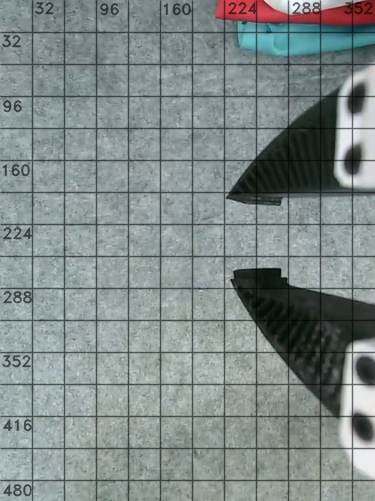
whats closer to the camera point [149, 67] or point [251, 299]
Point [251, 299], it seems.

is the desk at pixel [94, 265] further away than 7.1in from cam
Yes

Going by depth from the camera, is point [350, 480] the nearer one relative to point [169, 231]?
No

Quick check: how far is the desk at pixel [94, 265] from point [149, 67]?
roughly 5.8in

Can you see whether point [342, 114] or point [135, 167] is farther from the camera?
That would be point [135, 167].

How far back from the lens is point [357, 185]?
Its depth is about 2.9in.

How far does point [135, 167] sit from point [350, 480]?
Close to 13.9in.

